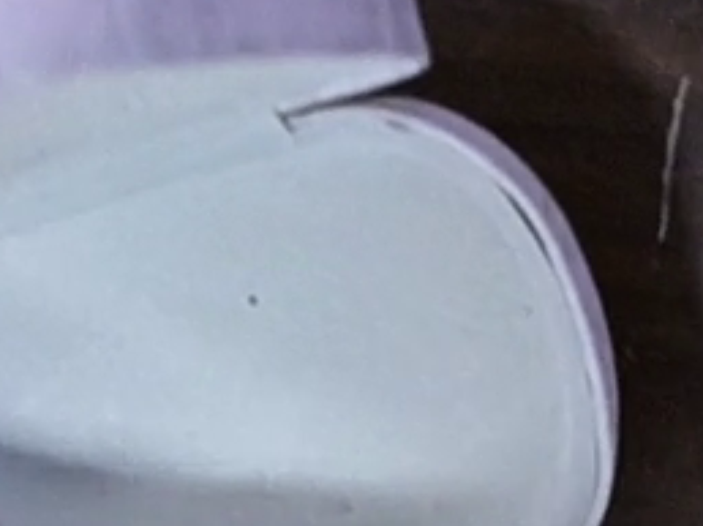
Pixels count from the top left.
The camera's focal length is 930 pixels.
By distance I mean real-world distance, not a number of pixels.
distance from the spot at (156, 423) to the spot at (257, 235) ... 4.0 centimetres.
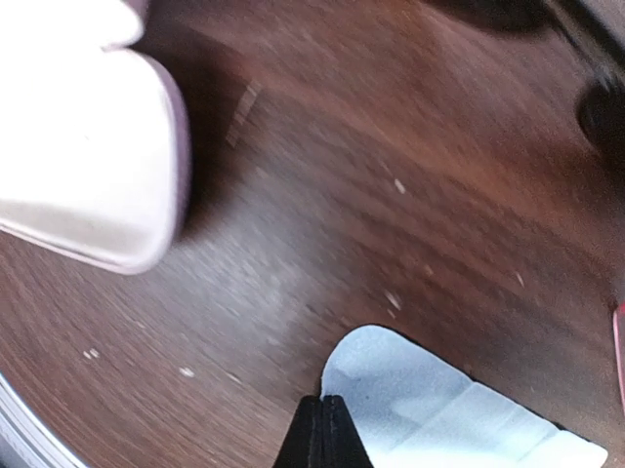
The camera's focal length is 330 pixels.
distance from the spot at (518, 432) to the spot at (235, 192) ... 12.3 centimetres.
